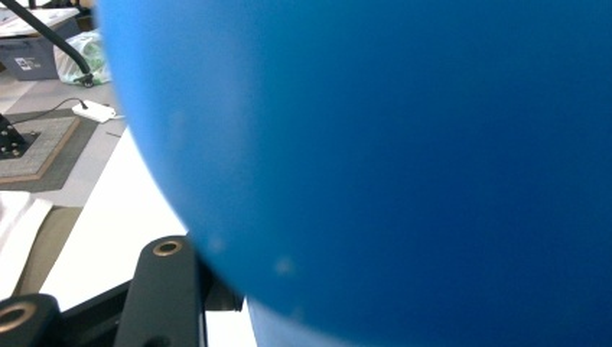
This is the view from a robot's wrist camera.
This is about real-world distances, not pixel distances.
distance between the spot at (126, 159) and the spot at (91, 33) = 198.4 centimeters
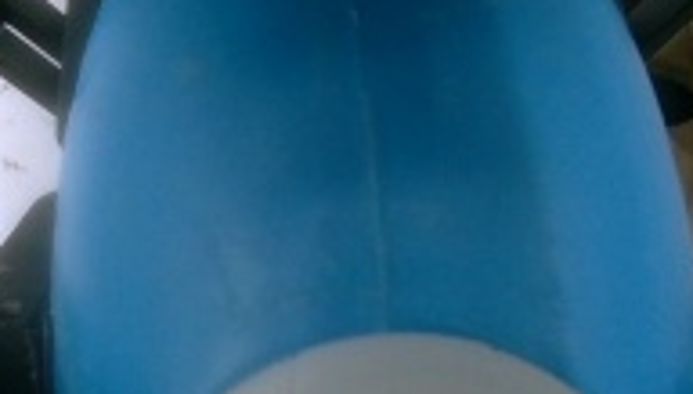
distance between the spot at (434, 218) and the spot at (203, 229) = 1.9 centimeters
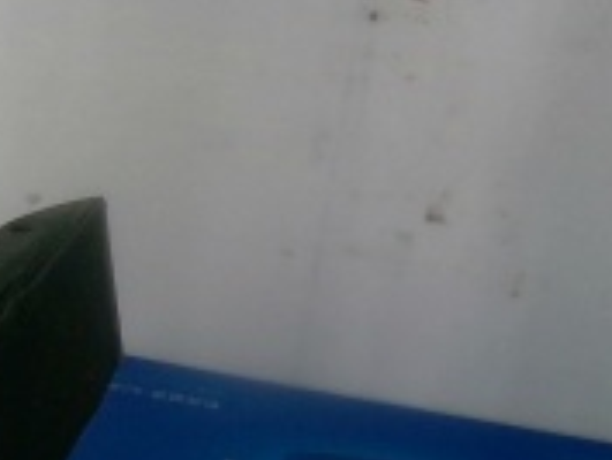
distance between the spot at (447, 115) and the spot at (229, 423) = 13.3 centimeters
